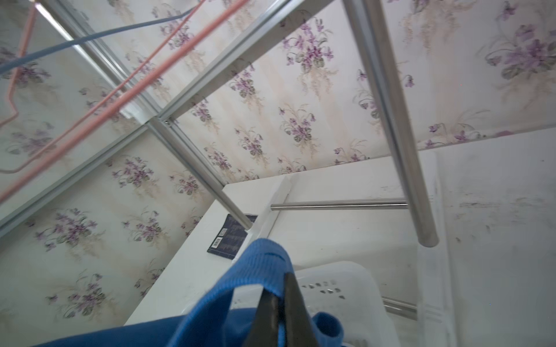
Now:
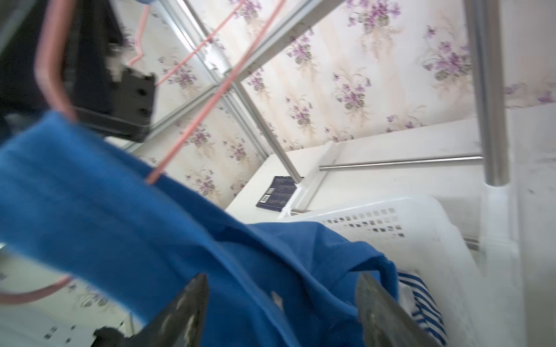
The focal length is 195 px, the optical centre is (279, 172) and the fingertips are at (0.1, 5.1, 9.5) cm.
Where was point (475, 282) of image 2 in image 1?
out of view
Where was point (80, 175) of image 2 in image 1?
out of view
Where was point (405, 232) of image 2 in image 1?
[348, 302]
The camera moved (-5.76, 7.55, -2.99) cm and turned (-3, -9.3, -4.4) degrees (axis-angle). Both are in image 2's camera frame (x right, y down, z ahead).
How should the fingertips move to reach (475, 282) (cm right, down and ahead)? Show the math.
Same point in image 1: out of view, so can't triangulate
Estimated depth: about 16.2 cm
Right of the camera: about 16.3 cm
Down from the camera: about 8.6 cm
From the fingertips = (right, down, depth) - fingertips = (16.3, 8.6, 16.2) - (0.1, 5.1, 9.5) = (16.2, 3.5, 6.7) cm
Between the fingers? no
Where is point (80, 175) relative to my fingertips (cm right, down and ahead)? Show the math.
Same point in image 1: out of view, so can't triangulate
Estimated depth: about 7.6 cm
Right of the camera = (x - centre x) * depth / focal length = (80 - 279) * 7.6 / 195 = -7.8 cm
Down from the camera = (y - centre y) * depth / focal length = (175 - 172) * 7.6 / 195 = 0.1 cm
From the fingertips = (right, down, depth) - fingertips = (-7.8, 0.1, 7.6) - (0.1, 5.1, 9.5) = (-7.9, -5.0, -1.9) cm
Between the fingers? no
